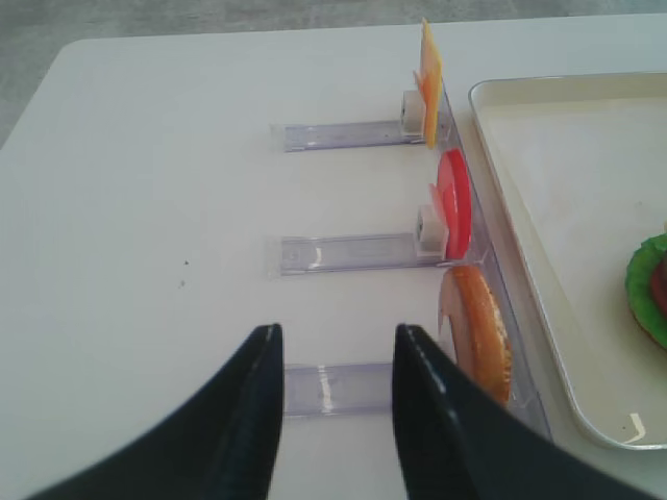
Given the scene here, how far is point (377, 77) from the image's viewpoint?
0.574 metres

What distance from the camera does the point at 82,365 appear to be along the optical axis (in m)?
0.364

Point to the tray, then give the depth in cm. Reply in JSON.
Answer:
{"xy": [542, 251], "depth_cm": 40.9}

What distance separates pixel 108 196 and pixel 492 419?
46.2 centimetres

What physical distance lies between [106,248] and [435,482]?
0.410 metres

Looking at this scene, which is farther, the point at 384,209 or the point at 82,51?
the point at 82,51

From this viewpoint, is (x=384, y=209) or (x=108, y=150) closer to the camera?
(x=384, y=209)

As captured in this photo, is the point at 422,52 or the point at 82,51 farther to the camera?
the point at 82,51

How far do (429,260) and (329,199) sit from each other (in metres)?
0.108

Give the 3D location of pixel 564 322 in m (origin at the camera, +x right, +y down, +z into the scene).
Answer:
(0.164, 0.068, 0.368)

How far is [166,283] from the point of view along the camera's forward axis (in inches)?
16.00

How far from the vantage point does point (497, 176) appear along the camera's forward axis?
44.9 cm

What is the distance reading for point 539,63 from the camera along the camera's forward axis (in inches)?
22.40

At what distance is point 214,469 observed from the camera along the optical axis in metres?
0.063

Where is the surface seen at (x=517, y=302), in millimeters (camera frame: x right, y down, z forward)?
(135, 56, 379)

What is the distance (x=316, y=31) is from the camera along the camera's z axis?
2.114 ft

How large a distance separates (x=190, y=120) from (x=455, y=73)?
0.295 meters

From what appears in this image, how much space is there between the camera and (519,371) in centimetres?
34.5
